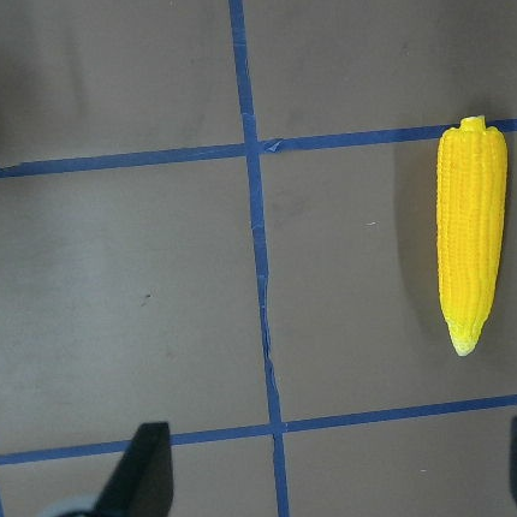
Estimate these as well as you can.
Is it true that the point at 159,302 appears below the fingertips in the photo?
No.
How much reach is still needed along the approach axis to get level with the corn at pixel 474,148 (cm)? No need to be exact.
25 cm from the fingertips.
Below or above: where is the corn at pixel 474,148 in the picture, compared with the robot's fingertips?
In the picture, the corn at pixel 474,148 is above the robot's fingertips.
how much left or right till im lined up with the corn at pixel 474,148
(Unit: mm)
About 114 mm right.
